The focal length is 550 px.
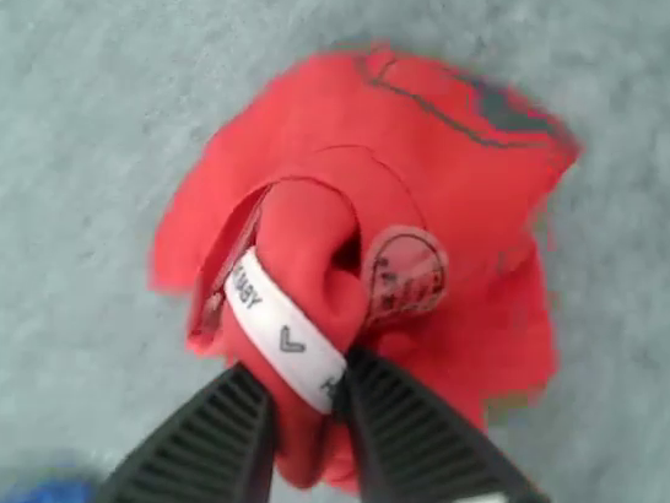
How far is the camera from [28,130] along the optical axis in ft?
1.09

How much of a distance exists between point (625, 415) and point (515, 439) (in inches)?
1.89

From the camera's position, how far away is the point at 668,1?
25.4 centimetres

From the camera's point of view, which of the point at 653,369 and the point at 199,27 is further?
the point at 199,27

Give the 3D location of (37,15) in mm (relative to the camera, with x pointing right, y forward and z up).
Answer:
(-180, 342, 143)

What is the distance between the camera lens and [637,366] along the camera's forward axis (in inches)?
9.52

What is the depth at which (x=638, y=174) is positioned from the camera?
25.0 cm

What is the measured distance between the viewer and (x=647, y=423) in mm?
239

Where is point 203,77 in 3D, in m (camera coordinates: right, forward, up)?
(-0.073, 0.309, 0.096)

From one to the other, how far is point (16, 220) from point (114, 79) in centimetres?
10.0

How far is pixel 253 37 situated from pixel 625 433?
0.27m

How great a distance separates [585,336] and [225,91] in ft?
0.73

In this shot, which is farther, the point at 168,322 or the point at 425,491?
the point at 168,322

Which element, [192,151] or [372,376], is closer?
[372,376]

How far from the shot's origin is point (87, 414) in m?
0.30

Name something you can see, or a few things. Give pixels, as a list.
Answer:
- white neck label [280, 339]

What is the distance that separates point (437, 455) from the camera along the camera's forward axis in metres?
0.09

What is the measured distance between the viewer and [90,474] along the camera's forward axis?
30.1cm
